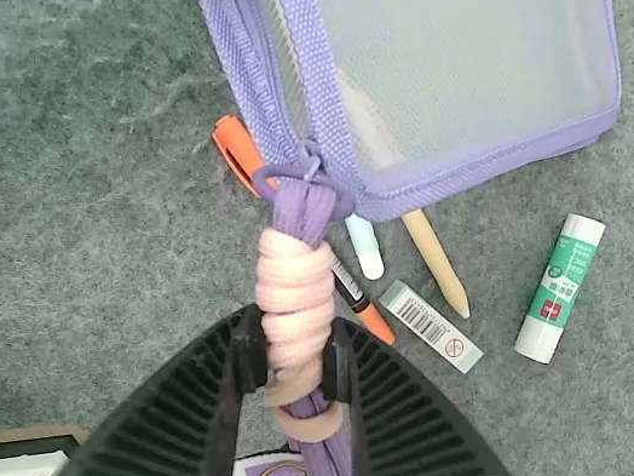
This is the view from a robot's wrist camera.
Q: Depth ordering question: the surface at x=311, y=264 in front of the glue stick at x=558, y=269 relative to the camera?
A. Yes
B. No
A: A
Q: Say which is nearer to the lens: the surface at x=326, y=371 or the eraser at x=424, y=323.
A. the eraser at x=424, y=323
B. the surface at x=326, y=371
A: B
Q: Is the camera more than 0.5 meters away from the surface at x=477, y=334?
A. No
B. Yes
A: A
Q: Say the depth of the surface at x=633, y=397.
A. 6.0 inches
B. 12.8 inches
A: B
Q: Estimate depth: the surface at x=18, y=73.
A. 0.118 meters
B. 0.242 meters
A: B
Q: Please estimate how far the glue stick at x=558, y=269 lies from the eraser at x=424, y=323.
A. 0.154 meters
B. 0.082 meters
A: B
